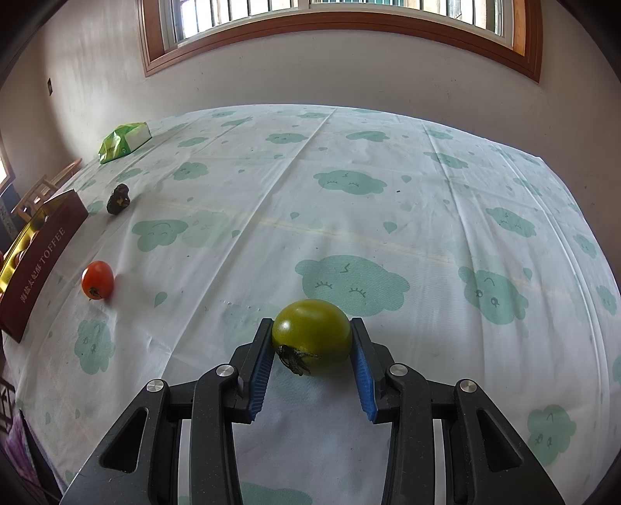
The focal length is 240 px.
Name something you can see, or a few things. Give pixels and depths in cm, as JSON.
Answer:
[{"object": "green tomato", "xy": [311, 336], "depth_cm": 9.7}, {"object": "bench", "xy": [388, 218], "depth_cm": 19.0}]

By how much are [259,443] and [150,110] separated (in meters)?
1.380

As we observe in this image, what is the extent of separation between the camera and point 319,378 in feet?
0.369

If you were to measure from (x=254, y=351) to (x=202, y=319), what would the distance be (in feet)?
0.208

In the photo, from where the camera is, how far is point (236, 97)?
0.705 meters

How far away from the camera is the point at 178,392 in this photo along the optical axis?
0.069 metres

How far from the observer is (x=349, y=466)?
0.267ft

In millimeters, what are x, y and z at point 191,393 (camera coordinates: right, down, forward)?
(-44, 47, 70)

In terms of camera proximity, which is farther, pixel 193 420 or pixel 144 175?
pixel 144 175

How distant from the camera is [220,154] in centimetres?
29.8

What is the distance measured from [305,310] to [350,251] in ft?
0.247

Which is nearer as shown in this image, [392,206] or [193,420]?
[193,420]

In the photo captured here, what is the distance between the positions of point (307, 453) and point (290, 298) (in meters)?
0.090

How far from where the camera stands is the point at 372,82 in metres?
0.546

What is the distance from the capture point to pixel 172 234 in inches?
7.50

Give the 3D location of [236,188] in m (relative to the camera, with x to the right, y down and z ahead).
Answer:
(-0.077, -0.077, 0.230)

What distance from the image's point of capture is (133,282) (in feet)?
0.513

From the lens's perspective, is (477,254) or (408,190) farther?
(408,190)
